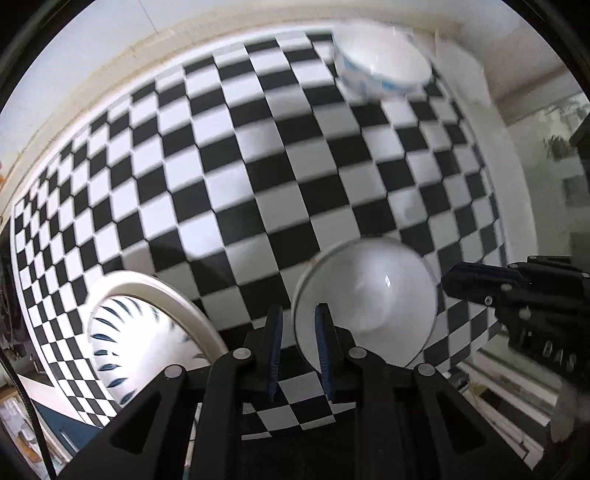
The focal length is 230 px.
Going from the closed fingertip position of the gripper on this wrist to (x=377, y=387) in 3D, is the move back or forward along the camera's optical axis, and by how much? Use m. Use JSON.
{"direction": "back", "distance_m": 0.075}

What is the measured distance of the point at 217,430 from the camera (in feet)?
0.127

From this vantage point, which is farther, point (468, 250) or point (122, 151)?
point (468, 250)

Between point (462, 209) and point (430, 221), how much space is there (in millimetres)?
64

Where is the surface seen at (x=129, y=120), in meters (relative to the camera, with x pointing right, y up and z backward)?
(-0.216, 0.163, -0.190)

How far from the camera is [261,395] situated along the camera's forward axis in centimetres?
6.1

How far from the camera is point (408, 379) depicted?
6.1 centimetres

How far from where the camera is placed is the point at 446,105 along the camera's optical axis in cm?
22.1

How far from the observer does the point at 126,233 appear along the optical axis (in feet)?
0.649

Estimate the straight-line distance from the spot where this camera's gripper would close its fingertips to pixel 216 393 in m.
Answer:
0.082

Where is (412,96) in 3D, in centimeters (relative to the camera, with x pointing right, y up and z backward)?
(15.4, 20.1, -21.6)

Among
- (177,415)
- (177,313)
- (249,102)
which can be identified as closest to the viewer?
(177,415)

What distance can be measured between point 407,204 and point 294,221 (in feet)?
0.417

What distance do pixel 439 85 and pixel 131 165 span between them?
1.441ft

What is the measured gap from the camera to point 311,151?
0.211 m

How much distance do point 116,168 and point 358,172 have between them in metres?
0.287

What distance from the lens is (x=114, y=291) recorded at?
0.175 m

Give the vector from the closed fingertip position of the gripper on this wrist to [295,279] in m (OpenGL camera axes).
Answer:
(-0.001, 0.003, -0.085)

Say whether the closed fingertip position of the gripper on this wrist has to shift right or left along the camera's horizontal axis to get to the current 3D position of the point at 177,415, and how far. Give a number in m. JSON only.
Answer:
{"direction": "left", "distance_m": 0.036}

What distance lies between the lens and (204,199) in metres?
0.204

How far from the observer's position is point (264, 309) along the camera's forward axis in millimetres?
214

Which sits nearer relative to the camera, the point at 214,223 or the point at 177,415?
the point at 177,415

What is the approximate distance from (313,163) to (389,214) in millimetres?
96

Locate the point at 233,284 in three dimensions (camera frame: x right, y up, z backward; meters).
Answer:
(-0.063, -0.037, -0.211)

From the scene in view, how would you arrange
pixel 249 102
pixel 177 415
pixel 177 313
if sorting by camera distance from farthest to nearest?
pixel 249 102 → pixel 177 313 → pixel 177 415

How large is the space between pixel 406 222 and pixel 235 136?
8.08 inches
